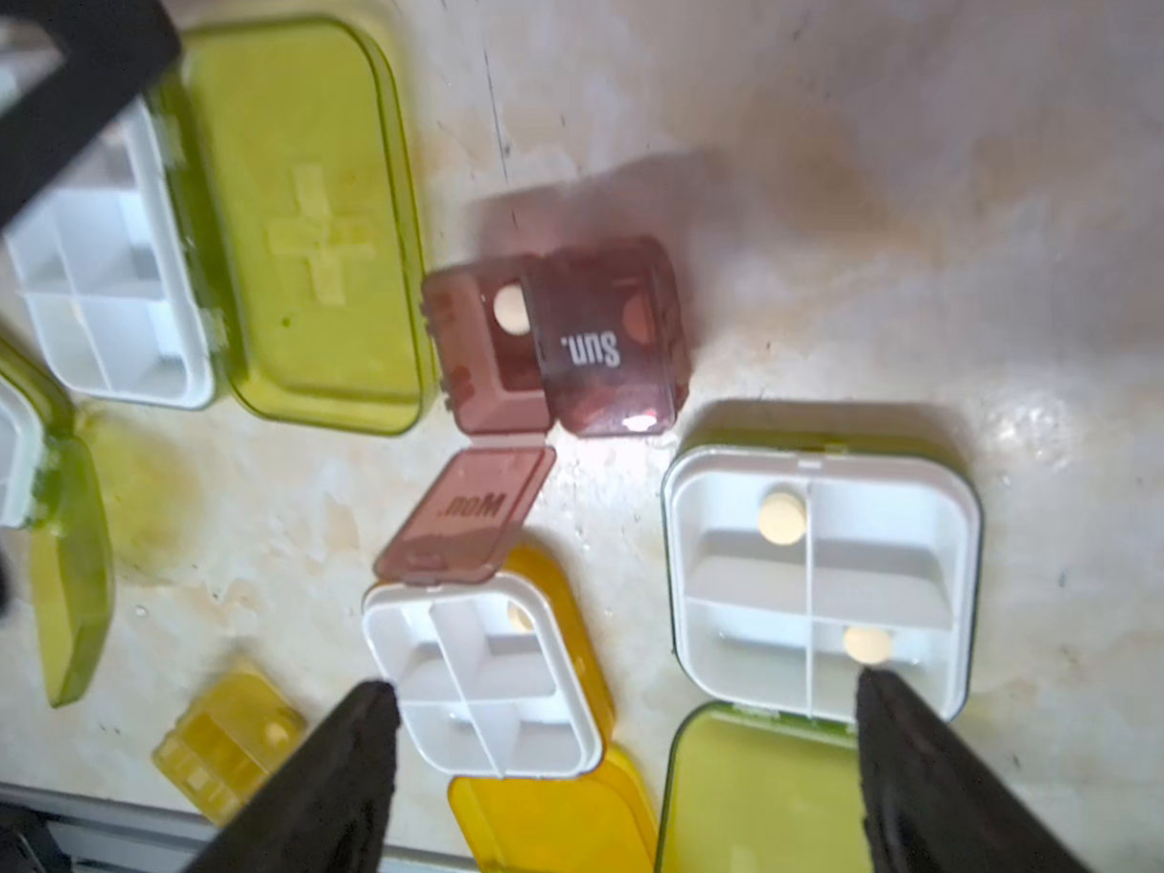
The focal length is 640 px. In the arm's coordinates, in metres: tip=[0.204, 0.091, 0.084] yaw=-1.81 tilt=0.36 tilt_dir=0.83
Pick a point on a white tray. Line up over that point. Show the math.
White tray: pixel (818, 567)
Going straight down, the gripper lands at: (705, 510)
Offset right in the image ≈ 0.027 m
Offset up in the image ≈ -0.009 m
Image right, in the arm's axes = (cos(yaw), sin(yaw)) = (cos(-1.81), sin(-1.81)) = (-0.237, -0.972)
Image up, in the arm's axes = (-sin(yaw), cos(yaw)) = (0.972, -0.237)
Move = offset right * image right + offset up * image up = 0.027 * (-0.237, -0.972) + (-0.009) * (0.972, -0.237) = (-0.015, -0.024) m
Goal = tip + move = (0.204, 0.091) + (-0.015, -0.024) = (0.189, 0.067) m
Length of the move = sqrt((-0.015)^2 + (-0.024)^2) = 0.028 m
Lined up before moving (within 0.02 m)? 0.028 >= 0.02, so no
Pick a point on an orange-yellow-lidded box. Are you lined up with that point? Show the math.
Orange-yellow-lidded box: pixel (490, 687)
Going straight down, the gripper lands at: (705, 510)
Offset right in the image ≈ -0.061 m
Offset up in the image ≈ -0.065 m
Image right, in the arm's axes = (cos(yaw), sin(yaw)) = (cos(-1.81), sin(-1.81)) = (-0.237, -0.972)
Image up, in the arm's axes = (-sin(yaw), cos(yaw)) = (0.972, -0.237)
Move = offset right * image right + offset up * image up = -0.061 * (-0.237, -0.972) + (-0.065) * (0.972, -0.237) = (-0.049, 0.075) m
Goal = tip + move = (0.204, 0.091) + (-0.049, 0.075) = (0.155, 0.166) m
Length of the move = sqrt((-0.049)^2 + 0.075^2) = 0.090 m
Lined up (within 0.02 m)? 0.090 >= 0.02, so no
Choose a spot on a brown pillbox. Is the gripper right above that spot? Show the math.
Brown pillbox: pixel (558, 344)
Going straight down, the gripper lands at: (705, 510)
Offset right in the image ≈ -0.032 m
Offset up in the image ≈ 0.039 m
Image right, in the arm's axes = (cos(yaw), sin(yaw)) = (cos(-1.81), sin(-1.81)) = (-0.237, -0.972)
Image up, in the arm's axes = (-sin(yaw), cos(yaw)) = (0.972, -0.237)
Move = offset right * image right + offset up * image up = -0.032 * (-0.237, -0.972) + 0.039 * (0.972, -0.237) = (0.045, 0.022) m
Goal = tip + move = (0.204, 0.091) + (0.045, 0.022) = (0.249, 0.113) m
Length of the move = sqrt(0.045^2 + 0.022^2) = 0.050 m
Lined up (within 0.02 m)? 0.050 >= 0.02, so no
